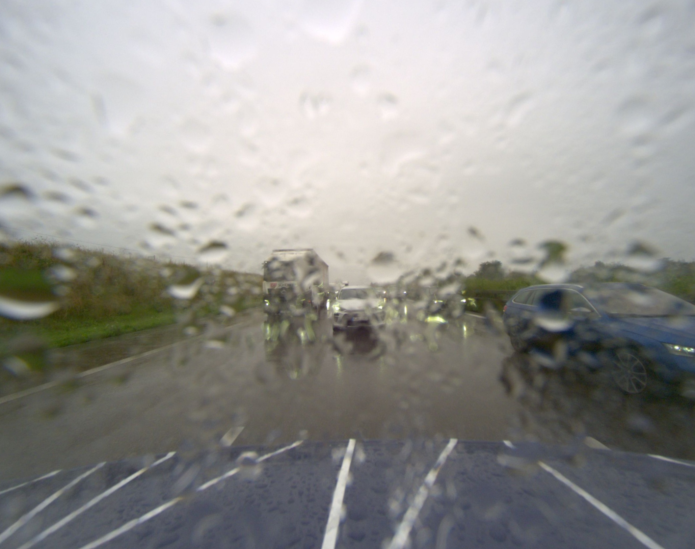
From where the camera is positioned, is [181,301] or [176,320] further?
[181,301]

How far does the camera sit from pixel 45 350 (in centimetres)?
872

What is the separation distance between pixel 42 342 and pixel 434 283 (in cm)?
3085

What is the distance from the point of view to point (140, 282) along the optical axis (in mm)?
20205

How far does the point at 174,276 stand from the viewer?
26.6 meters

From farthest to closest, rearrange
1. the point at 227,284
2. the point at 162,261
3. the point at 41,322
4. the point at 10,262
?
the point at 227,284
the point at 162,261
the point at 10,262
the point at 41,322

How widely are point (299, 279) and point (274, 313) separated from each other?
2.28 meters

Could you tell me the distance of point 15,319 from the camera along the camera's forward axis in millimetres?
11131

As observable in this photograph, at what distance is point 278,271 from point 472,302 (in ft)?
38.4

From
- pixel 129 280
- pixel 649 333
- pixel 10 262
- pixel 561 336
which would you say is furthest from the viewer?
pixel 129 280

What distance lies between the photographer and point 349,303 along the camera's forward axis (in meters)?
10.5

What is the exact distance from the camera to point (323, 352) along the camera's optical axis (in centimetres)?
765

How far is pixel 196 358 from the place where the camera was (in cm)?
740

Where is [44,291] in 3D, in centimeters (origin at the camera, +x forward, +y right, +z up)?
(1398, -1387, -79)

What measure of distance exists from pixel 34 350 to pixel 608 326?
13618mm

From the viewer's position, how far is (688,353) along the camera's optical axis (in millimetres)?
3418

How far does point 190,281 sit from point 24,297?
1542 cm

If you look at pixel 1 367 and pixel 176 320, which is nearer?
pixel 1 367

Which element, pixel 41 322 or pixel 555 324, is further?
pixel 41 322

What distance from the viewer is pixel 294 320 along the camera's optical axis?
604 inches

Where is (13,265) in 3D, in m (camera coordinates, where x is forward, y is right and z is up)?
(14.26, -15.50, 0.40)

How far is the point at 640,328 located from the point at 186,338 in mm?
11778

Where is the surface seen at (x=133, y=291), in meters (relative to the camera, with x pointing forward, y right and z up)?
(18.58, -13.07, -1.08)
